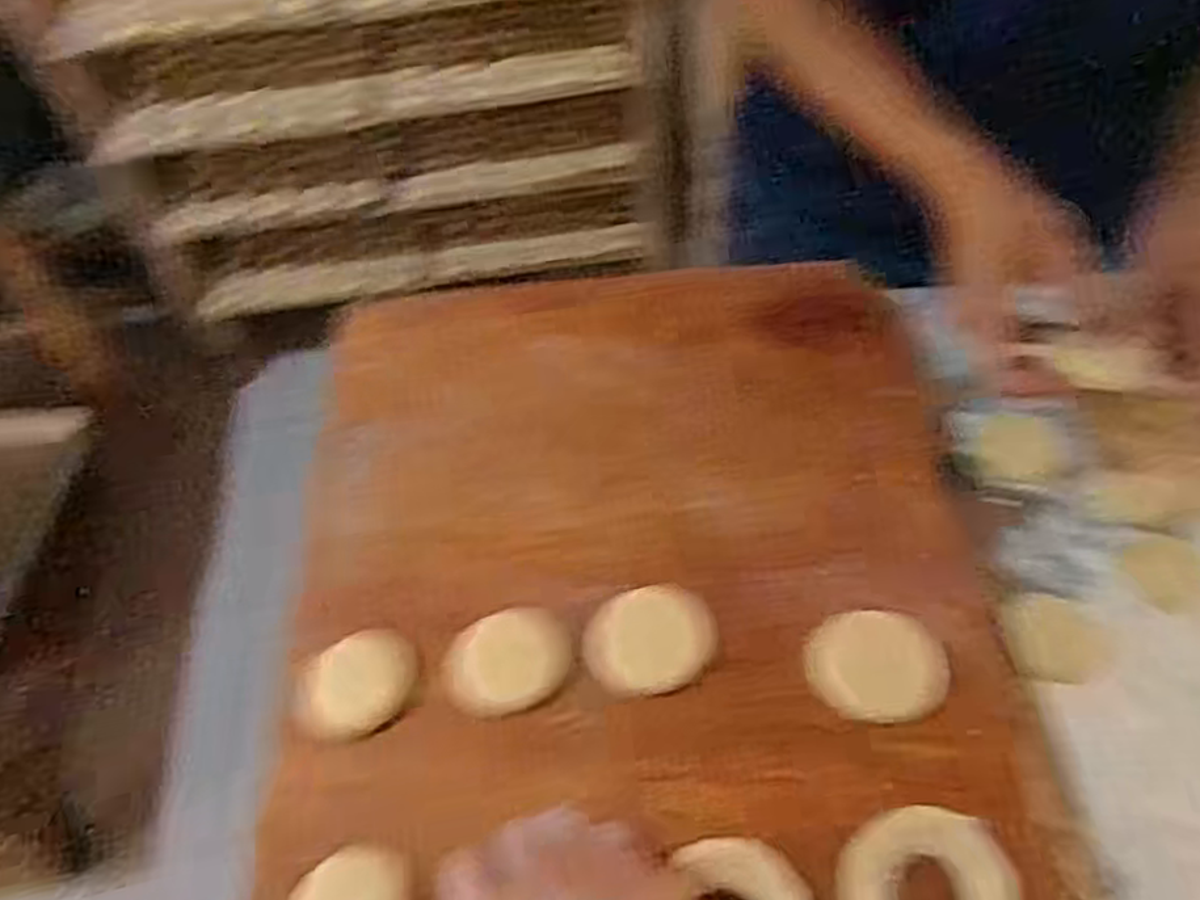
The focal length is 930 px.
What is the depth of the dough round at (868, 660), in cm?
53.7
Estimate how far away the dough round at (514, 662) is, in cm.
56.2
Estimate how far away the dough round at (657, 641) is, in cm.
56.4
